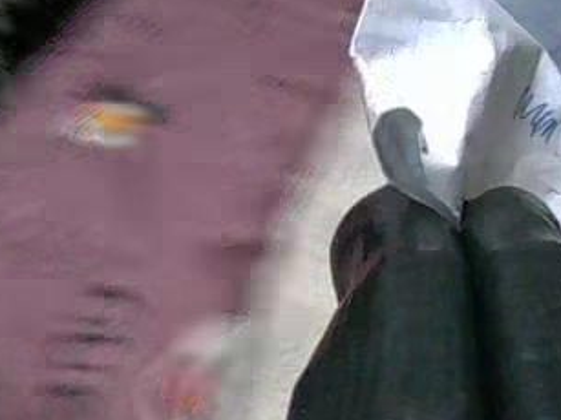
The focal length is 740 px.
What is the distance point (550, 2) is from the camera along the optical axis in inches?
4.57

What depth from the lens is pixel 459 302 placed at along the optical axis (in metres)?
0.068

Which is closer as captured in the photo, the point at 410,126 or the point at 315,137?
the point at 410,126

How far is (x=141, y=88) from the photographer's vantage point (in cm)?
90.3

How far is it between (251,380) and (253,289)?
86 mm

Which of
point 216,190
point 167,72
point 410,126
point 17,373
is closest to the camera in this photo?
point 410,126

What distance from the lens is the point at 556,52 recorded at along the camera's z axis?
0.396 feet

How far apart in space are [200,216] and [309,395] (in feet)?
2.007

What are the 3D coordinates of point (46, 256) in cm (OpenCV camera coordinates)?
(-19.7, 3.9, 67.5)

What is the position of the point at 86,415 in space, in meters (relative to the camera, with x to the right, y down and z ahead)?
(-0.126, 0.136, 0.522)

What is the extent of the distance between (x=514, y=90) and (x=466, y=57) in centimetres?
1.5

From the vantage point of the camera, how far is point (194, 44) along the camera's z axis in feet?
3.167

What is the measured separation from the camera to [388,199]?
92 mm

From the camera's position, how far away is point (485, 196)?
0.093 meters

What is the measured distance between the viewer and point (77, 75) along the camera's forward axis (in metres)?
0.957

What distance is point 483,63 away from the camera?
9.6cm

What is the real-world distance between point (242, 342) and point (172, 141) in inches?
11.27

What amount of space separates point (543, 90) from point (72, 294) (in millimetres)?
547

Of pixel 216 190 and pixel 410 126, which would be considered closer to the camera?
pixel 410 126

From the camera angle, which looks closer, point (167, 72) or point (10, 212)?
point (10, 212)

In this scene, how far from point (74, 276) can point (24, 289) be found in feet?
0.132

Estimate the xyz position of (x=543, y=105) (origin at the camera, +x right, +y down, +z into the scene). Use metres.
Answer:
(0.042, -0.017, 0.114)

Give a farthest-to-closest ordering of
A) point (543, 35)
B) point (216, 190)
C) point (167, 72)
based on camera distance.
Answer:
point (167, 72)
point (216, 190)
point (543, 35)
